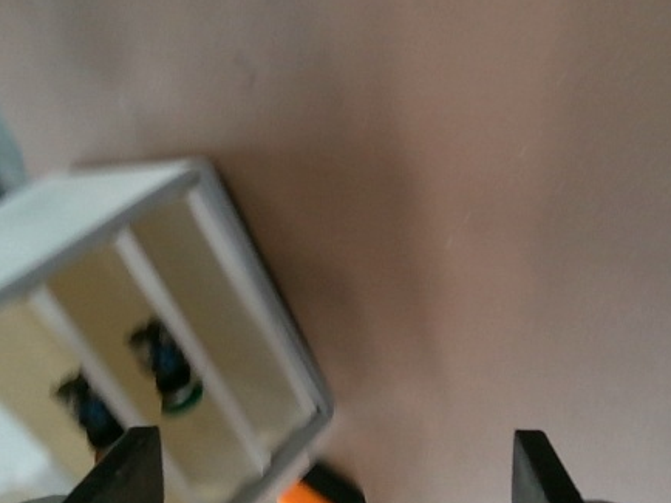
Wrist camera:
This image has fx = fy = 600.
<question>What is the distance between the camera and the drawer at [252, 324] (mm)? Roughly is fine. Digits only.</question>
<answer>542</answer>
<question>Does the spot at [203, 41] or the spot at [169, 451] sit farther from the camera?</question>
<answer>spot at [169, 451]</answer>
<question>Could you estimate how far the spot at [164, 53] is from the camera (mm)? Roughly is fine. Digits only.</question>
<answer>449</answer>
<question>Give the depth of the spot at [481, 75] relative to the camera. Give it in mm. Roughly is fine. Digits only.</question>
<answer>270</answer>
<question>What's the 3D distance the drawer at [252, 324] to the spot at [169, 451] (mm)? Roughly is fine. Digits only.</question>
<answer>125</answer>
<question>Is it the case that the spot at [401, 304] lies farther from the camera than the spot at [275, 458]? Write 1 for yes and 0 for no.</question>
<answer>0</answer>
